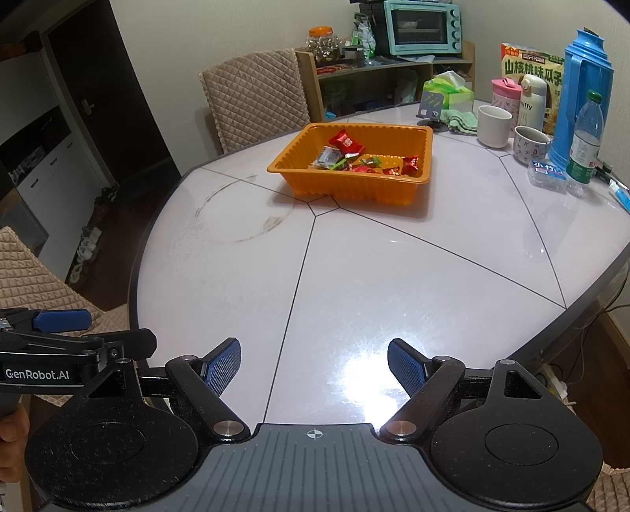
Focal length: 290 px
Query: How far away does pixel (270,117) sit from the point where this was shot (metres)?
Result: 1.203 meters
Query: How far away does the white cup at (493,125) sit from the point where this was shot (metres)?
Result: 0.505 meters
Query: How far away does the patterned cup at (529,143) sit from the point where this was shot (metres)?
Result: 0.446 meters
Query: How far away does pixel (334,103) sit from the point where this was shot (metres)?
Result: 1.404 meters
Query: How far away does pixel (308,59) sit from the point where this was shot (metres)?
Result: 0.951 meters
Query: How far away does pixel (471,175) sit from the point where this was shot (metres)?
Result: 0.497 meters
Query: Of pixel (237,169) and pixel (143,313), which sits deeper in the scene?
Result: pixel (237,169)
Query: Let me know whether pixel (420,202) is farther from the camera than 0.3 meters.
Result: yes
